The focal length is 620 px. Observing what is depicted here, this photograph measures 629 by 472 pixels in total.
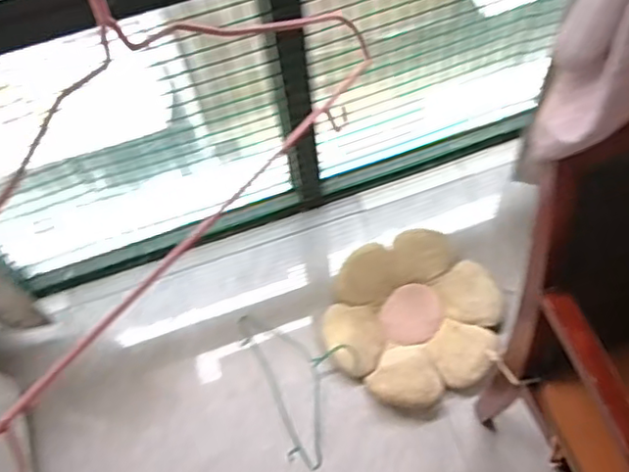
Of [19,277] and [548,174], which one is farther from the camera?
[19,277]

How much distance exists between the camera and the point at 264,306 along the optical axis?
148.1 cm

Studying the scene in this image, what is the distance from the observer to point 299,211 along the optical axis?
64.90 inches

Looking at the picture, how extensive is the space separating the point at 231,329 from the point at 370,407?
1.242ft

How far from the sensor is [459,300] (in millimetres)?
1419

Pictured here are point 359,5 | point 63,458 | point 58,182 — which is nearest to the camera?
point 359,5

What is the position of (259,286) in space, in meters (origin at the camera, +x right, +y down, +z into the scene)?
(-0.141, 0.129, 1.567)

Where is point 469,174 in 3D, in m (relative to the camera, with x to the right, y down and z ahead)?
(0.414, -0.163, 1.641)

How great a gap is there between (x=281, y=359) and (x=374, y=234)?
436 millimetres

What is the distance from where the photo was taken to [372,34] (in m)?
1.178

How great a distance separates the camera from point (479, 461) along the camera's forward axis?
132.7 centimetres

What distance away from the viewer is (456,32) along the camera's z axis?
1.243 meters

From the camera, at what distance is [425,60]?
1.281 meters

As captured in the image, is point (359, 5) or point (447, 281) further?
point (447, 281)

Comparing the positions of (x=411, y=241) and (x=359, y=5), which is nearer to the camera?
(x=359, y=5)

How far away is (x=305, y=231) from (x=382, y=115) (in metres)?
0.386

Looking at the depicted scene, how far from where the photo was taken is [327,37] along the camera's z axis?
3.759 ft

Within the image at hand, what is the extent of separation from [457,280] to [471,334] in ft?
0.414

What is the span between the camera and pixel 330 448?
1.345 meters

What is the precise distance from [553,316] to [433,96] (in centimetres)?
78.7

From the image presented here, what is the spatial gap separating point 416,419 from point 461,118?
0.713 meters

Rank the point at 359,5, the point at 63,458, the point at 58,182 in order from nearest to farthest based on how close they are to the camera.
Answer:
the point at 359,5 < the point at 58,182 < the point at 63,458

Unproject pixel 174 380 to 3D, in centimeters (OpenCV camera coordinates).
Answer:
(-32.7, 33.8, 144.0)
